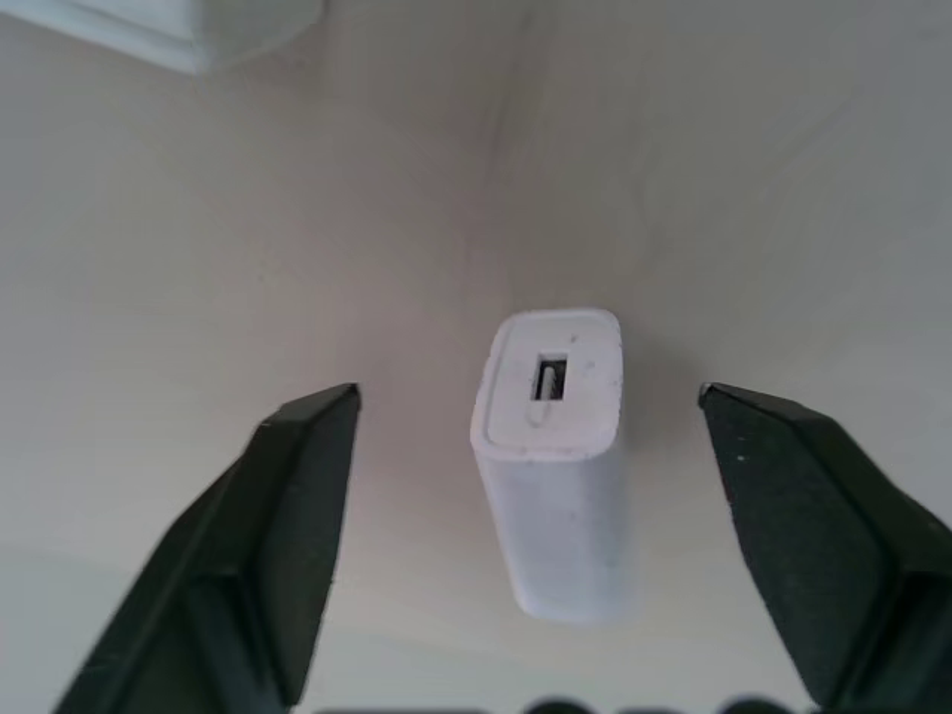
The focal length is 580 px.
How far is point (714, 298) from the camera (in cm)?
10.8
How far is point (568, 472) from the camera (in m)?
0.090
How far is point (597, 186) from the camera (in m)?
0.099
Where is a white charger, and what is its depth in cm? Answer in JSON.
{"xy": [555, 455], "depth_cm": 9.0}
